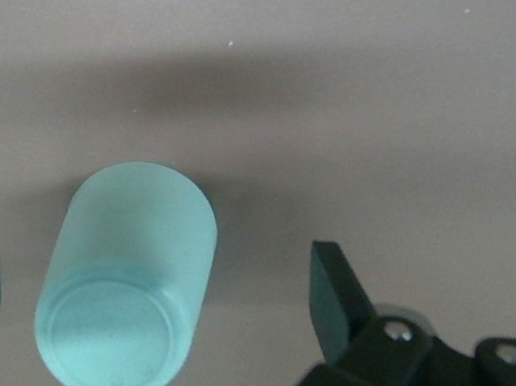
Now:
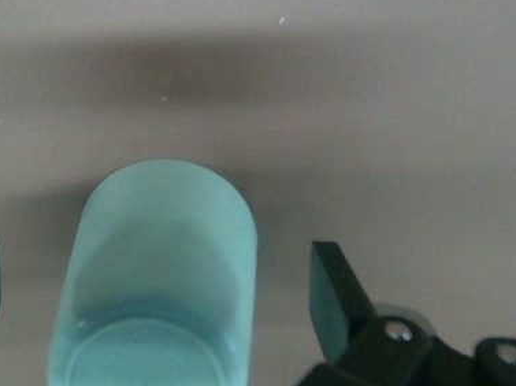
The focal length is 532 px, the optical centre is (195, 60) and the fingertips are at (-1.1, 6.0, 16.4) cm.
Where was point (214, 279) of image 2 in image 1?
[169, 257]
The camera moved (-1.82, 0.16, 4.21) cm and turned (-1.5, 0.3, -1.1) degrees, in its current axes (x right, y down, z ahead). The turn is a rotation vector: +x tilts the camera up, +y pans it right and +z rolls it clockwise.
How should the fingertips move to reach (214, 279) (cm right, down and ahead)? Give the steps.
Match in image 1: (169, 257)
Lens distortion: small
Corrected for the turn = (169, 257) rotated by (1.5, -0.3, 1.1) degrees = (163, 241)
Disparity in x = 163 − 214 = -51 px
Pixels from centre = 163 − 195 = -32 px
Depth = (focal length × move right − pixels from centre × move ahead) / disparity = (532 × (-1.82) − (-32) × 4.21) / (-51) = (-968.24 − (-134.72)) / (-51) = -833.52 / (-51) = 16.3 cm
Right of the camera = (x − centre x) × depth / focal length = (214 − 195) × 16.3 / 532 = 0.6 cm
Down from the camera = (y − centre y) × depth / focal length = (279 − 60) × 16.3 / 532 = 6.7 cm
From the fingertips = (right, down, depth) − fingertips = (0.6, 6.7, 16.3) − (-1.1, 6.0, 16.4) = (1.7, 0.7, -0.1) cm
Between the fingers? yes
